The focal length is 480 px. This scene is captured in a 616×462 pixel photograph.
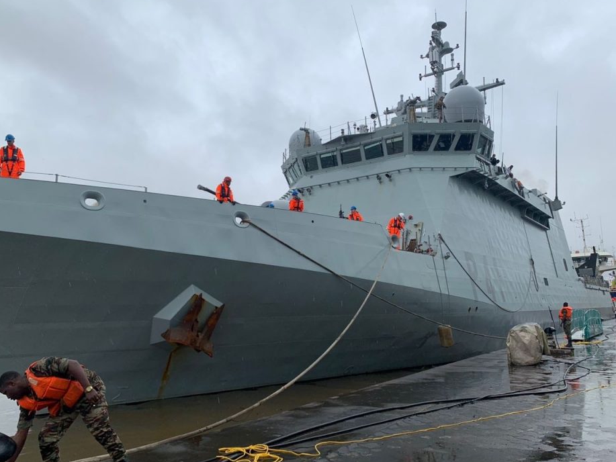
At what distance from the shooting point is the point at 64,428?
3569mm

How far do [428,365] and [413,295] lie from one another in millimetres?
2768

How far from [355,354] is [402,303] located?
4.62 feet

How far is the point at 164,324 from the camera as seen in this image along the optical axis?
21.8ft

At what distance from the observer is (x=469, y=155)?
40.9ft

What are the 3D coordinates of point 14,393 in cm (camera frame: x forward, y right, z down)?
(335, -209, 116)

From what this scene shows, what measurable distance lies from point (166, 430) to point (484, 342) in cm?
959

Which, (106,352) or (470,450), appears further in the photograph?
(106,352)

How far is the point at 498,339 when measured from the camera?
13.8 metres

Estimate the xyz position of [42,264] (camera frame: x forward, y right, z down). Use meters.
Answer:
(5.88, -3.32, 0.42)

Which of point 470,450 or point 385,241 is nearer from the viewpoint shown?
point 470,450

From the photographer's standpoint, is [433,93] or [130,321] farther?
[433,93]

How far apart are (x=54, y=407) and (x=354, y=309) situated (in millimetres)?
5959

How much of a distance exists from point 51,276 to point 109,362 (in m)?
1.52

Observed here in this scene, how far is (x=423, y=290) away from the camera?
33.1 feet

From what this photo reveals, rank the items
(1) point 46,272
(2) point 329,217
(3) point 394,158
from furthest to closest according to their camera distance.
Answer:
(3) point 394,158 → (2) point 329,217 → (1) point 46,272

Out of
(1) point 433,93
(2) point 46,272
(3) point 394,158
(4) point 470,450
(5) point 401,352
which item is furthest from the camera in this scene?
(1) point 433,93

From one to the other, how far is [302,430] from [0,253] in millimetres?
4122

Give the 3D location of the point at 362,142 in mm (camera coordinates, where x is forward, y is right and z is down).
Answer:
(12786, 1454, -2383)

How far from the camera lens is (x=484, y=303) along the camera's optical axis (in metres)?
12.2

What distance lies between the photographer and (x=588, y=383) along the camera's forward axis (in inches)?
302

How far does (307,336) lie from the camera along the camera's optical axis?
8423mm

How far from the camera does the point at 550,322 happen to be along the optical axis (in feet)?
58.3
